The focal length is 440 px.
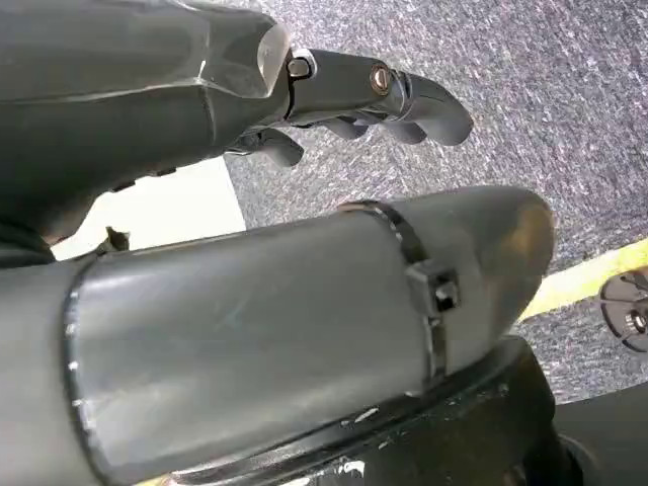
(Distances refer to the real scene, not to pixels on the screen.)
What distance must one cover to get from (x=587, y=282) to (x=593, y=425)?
476mm

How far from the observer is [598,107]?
491 mm

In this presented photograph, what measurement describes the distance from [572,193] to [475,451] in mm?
541

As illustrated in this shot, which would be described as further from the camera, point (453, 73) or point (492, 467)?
point (453, 73)

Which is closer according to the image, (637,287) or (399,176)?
(637,287)

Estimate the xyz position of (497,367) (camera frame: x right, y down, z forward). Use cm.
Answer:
(3.9, 2.8, 9.5)

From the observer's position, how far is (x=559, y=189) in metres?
0.542

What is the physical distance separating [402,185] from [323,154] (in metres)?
0.215

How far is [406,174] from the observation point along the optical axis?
734mm

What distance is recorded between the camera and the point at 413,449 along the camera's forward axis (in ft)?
0.262

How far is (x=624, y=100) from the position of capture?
0.471 metres

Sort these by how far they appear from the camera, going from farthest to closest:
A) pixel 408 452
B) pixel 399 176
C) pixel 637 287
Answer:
pixel 399 176
pixel 637 287
pixel 408 452

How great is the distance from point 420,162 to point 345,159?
0.180 metres

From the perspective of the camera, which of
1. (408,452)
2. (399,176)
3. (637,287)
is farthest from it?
(399,176)

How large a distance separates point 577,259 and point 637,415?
18.53 inches

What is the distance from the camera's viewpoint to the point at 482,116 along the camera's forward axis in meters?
0.609

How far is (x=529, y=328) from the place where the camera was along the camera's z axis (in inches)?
23.83

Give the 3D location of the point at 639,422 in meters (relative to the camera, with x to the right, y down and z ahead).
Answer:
(0.094, 0.054, 0.122)

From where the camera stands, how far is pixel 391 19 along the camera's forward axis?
0.706 meters

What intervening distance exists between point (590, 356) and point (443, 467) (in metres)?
0.579

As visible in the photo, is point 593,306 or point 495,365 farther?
point 593,306

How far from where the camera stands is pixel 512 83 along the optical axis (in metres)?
0.568

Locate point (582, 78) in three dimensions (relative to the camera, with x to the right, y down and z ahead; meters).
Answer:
(0.312, -0.199, 0.500)
